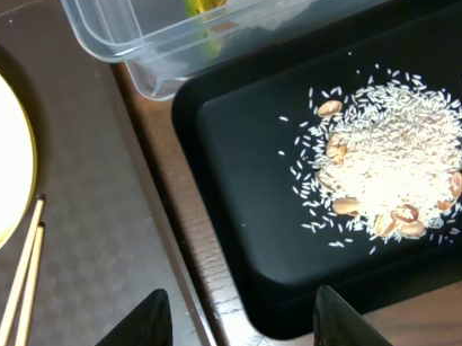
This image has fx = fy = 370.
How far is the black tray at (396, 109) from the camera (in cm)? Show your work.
Real span ~ 19.6 cm
Edges: (363, 12), (456, 280)
Apparent span = sqrt((456 - 363)**2 + (280 - 12)**2) = 284 px
Depth = focal length * real span / apparent span = 370 * 19.6 / 284 = 25.5 cm
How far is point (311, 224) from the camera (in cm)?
27.9
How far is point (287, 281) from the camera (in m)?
0.284
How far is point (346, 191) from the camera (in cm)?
27.5
